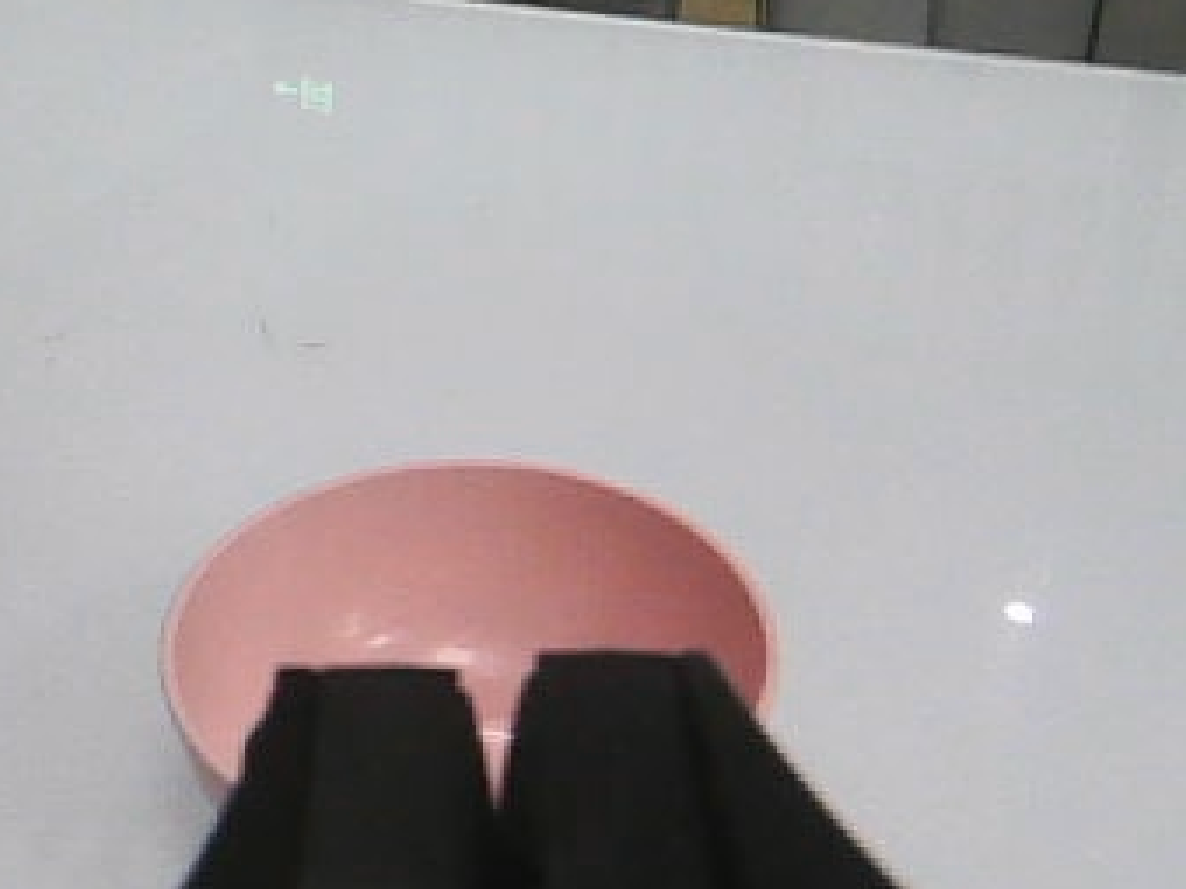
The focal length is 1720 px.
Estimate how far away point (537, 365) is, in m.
0.603
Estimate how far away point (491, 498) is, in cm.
44.1
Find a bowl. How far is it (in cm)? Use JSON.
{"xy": [477, 568], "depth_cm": 44.1}
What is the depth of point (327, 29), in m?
0.914
